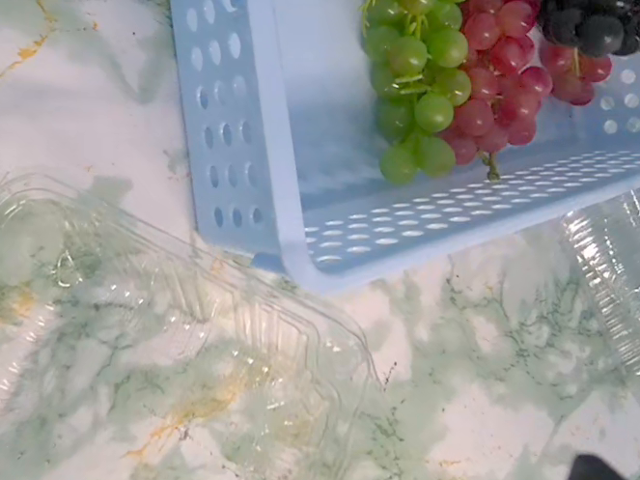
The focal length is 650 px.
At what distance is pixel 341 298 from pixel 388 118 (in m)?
0.09

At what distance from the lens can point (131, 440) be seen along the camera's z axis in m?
0.27

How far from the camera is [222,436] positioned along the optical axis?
0.29 meters

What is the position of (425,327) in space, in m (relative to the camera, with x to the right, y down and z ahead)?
(0.055, 0.041, 0.379)

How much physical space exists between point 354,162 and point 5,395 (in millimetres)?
192

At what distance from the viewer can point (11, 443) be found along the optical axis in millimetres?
235

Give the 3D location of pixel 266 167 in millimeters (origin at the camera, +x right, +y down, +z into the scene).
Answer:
(-18, -24, 215)

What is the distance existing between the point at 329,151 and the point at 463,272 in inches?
4.73

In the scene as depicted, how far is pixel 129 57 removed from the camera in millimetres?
255

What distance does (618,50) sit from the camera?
36.6 cm

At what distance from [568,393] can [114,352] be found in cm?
32.4

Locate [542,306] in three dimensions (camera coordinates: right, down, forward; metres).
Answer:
(0.139, 0.035, 0.454)

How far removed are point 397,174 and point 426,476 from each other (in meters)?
0.16

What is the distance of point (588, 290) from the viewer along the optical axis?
0.49 meters

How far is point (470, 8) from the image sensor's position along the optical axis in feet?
1.18

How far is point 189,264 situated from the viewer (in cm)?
27.9

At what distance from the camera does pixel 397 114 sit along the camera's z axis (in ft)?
1.11

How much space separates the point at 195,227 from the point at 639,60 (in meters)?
0.33
